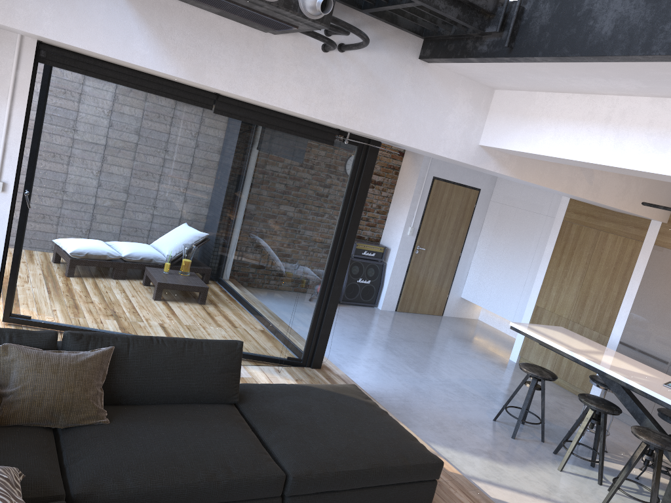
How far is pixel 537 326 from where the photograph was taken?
5906 millimetres

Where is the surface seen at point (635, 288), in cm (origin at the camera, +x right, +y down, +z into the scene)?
(339, 32, 658)

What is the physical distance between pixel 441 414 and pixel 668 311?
2.87m

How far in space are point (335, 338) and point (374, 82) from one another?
353 centimetres

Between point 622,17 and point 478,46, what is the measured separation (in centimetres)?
98

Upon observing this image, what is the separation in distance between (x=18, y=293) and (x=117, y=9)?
243 centimetres

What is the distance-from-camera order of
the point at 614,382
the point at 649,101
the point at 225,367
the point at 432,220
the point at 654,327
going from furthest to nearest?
the point at 432,220 > the point at 654,327 > the point at 614,382 > the point at 649,101 > the point at 225,367

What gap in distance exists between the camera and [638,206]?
6023 mm

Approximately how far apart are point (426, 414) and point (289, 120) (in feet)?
9.48

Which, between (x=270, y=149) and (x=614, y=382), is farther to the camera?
(x=614, y=382)

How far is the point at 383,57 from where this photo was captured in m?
4.05

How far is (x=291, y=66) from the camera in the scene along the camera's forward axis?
12.3ft

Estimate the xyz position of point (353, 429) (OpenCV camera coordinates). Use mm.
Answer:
(103, 964, 3314)

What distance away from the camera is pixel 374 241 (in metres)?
8.95

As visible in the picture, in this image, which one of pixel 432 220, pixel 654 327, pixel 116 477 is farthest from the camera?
pixel 432 220

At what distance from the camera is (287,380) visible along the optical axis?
15.5ft

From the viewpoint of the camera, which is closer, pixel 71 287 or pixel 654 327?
pixel 71 287

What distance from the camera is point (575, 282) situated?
722cm

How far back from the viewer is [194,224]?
4658 millimetres

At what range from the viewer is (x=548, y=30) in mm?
3245

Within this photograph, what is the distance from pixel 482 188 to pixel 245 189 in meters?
5.42

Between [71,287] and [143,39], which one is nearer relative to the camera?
[143,39]

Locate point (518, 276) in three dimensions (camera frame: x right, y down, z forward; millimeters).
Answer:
(2723, 242, 8640)
